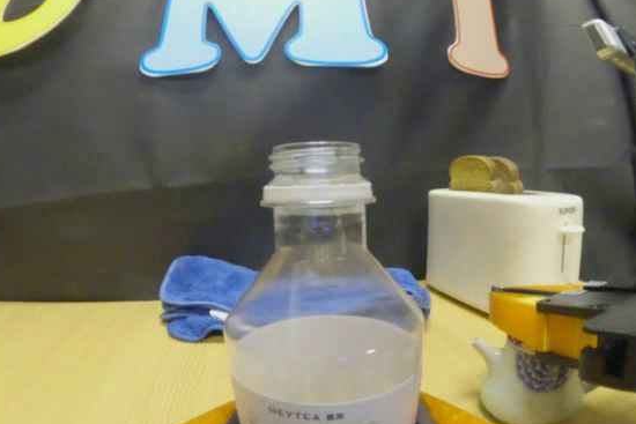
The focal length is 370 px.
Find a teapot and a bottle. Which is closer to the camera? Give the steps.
Teapot: at (530, 386), depth ≈ 20.5 cm
Bottle: at (325, 374), depth ≈ 9.2 cm
Compare the depths: 9.2 < 20.5
Closer to the camera: bottle
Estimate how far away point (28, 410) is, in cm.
22.0
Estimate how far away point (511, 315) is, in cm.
20.4
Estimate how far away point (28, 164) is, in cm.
43.7
